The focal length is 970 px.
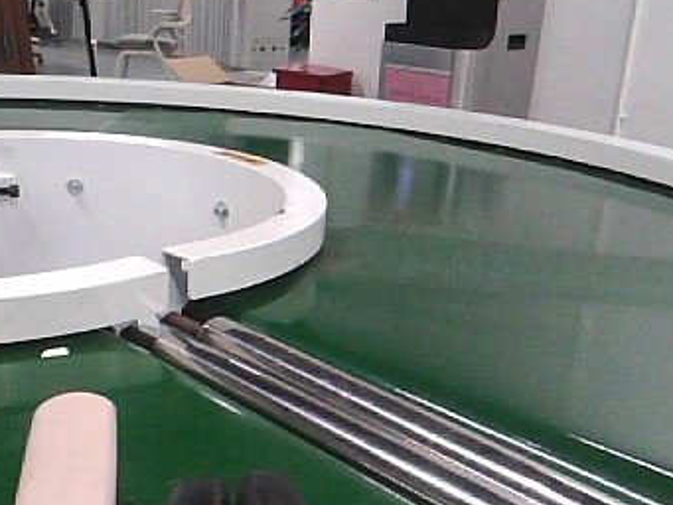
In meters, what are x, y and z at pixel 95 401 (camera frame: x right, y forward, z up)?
(-0.109, 0.431, -0.067)

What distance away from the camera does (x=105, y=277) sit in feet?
2.166

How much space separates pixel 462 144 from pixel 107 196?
57.0 cm

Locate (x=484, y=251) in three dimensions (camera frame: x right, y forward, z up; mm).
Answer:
(138, 947, 0)

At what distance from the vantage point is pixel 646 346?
730 mm

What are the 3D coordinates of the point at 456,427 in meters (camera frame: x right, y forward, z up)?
(0.069, 0.575, -0.102)

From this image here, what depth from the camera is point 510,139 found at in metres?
1.472

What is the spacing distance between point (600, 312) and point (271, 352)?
0.282 metres

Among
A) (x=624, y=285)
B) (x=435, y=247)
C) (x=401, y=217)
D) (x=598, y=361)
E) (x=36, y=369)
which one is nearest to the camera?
(x=36, y=369)

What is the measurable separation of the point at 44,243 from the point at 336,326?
21.83 inches

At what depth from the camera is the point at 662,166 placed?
1294mm

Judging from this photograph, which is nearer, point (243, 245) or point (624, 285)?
point (243, 245)

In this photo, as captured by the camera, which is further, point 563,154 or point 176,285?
point 563,154

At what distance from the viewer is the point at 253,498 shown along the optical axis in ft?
0.393

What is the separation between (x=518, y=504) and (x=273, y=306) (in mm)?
310

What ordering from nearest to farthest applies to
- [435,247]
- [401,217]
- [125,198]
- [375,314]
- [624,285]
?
[375,314]
[624,285]
[435,247]
[401,217]
[125,198]

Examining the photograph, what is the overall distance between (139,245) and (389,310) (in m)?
0.469

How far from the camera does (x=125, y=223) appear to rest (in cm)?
114.6

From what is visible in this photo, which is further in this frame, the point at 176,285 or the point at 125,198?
the point at 125,198

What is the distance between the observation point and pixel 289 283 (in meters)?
0.822

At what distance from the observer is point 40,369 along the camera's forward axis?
59.8 centimetres

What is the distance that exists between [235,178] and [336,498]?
2.061 ft

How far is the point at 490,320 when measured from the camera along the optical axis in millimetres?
761
